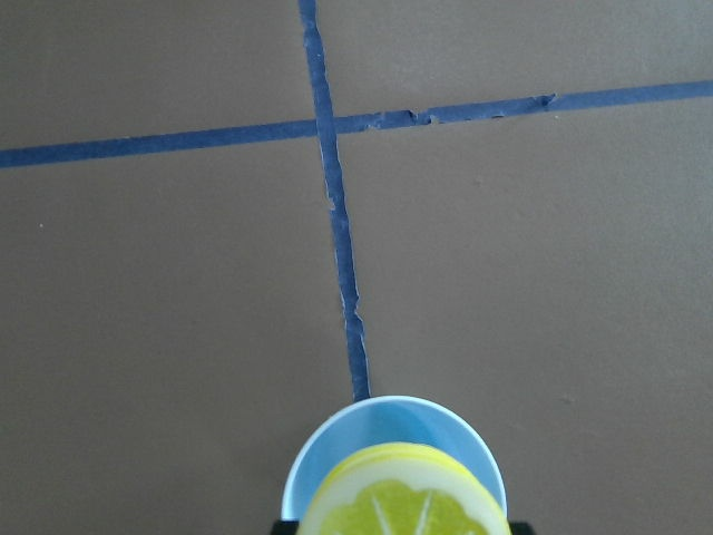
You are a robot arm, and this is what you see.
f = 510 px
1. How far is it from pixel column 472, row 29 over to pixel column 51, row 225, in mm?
254 mm
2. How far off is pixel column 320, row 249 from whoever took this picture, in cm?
27.2 cm
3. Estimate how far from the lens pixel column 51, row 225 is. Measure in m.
0.262 m
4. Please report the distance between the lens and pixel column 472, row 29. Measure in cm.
29.9 cm
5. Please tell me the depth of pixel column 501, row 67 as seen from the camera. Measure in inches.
11.7 in
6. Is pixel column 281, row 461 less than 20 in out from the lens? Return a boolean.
true
